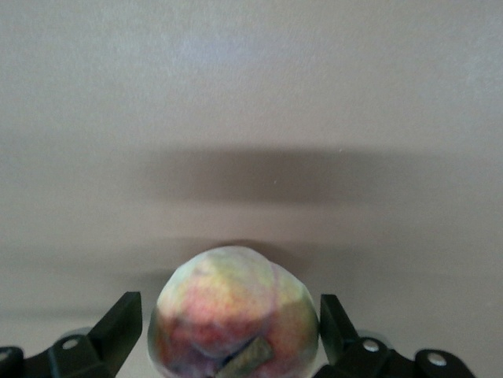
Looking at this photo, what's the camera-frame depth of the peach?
It's roughly 124 millimeters from the lens.

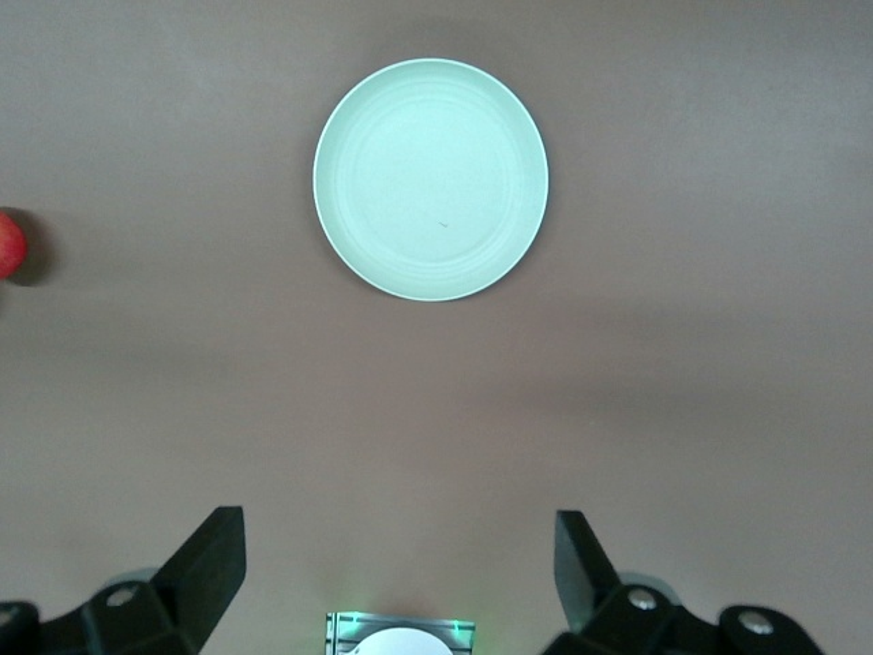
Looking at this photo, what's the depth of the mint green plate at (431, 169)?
It's roughly 522 millimeters from the lens.

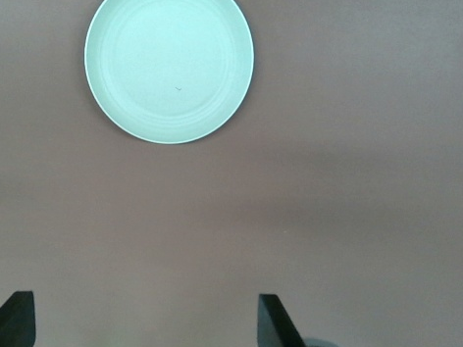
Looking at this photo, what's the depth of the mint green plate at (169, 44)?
It's roughly 519 millimeters from the lens.

